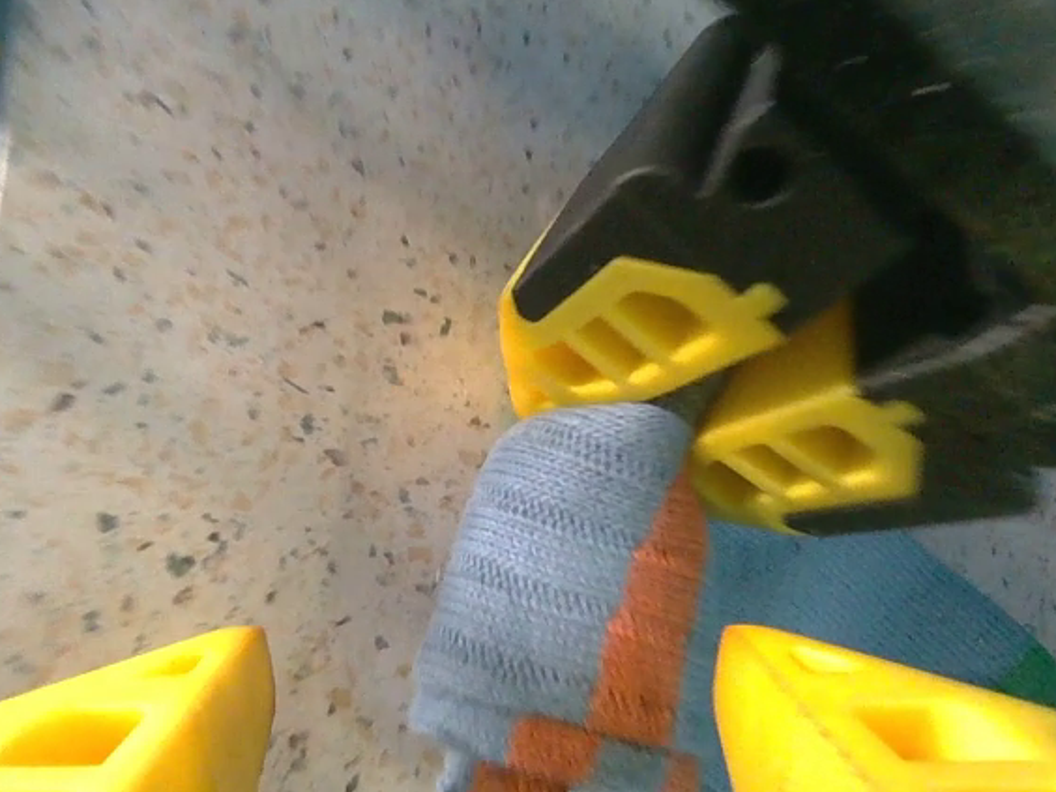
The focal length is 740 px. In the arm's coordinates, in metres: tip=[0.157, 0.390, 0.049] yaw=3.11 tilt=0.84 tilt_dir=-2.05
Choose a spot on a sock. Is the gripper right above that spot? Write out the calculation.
Sock: at (590, 590)
Where the gripper would land: (454, 659)
Error right in the picture ≈ 0.016 m
Error up in the picture ≈ 0.009 m
Picture right, in the arm's axes = (cos(yaw), sin(yaw)) = (cos(3.11), sin(3.11)) = (-1.000, 0.032)
Picture up, in the arm's axes = (-sin(yaw), cos(yaw)) = (-0.032, -1.000)
Move = error right * picture right + error up * picture up = 0.016 * (-1.000, 0.032) + 0.009 * (-0.032, -1.000) = (-0.016, -0.008) m
Target = tip + move = (0.157, 0.390) + (-0.016, -0.008) = (0.141, 0.382) m
Length of the move = sqrt((-0.016)^2 + (-0.008)^2) = 0.018 m
Lined up (within 0.02 m)? 0.018 < 0.02, so yes
